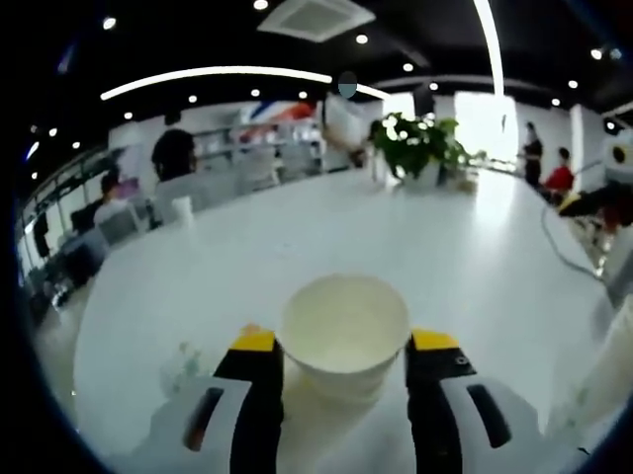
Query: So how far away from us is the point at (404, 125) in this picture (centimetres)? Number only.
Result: 59.1
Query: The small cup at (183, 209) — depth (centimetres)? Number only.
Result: 54.4
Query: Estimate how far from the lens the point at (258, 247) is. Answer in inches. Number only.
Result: 15.0
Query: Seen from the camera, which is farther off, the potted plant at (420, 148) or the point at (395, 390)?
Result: potted plant at (420, 148)
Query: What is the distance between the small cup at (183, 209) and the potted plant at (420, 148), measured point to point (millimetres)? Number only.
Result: 800
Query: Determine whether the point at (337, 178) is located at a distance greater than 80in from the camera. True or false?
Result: False.
